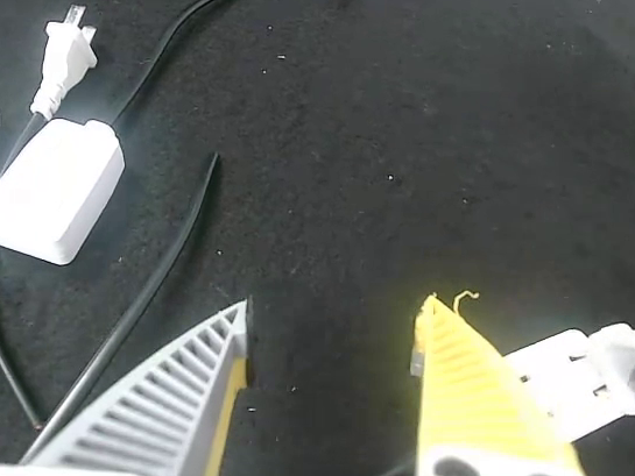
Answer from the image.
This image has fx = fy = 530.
Tell me how far into the scene the spot at pixel (492, 144) sits, measured from the camera.
a. 9.4 in
b. 4.6 in
c. 13.5 in
d. 6.6 in
a
What's the depth to the spot at pixel (255, 101)?
a. 9.2 in
b. 15.2 in
c. 25.2 in
a
the depth at the spot at pixel (53, 285)?
a. 12.8 in
b. 22.9 in
c. 7.2 in
d. 4.0 in
c
In this image, which is closer: the spot at pixel (320, 463) or the spot at pixel (307, 68)?
a. the spot at pixel (320, 463)
b. the spot at pixel (307, 68)
a
What's the distance between the spot at pixel (307, 68) and the spot at pixel (53, 285)?
a. 5.7 in
b. 1.3 in
c. 2.7 in
a
What's the camera depth reading for the spot at pixel (183, 48)?
a. 9.6 in
b. 13.7 in
a
